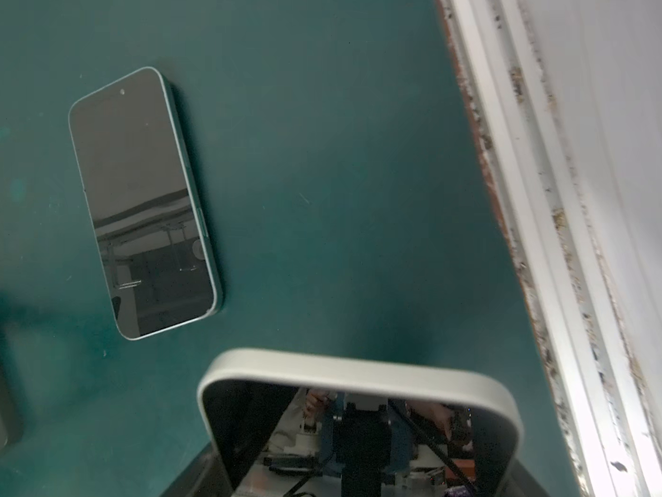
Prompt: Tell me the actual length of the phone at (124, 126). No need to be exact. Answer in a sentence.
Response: It measures roughly 0.15 m.

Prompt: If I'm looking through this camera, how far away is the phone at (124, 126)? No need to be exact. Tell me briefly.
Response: Somewhere near 0.20 m.

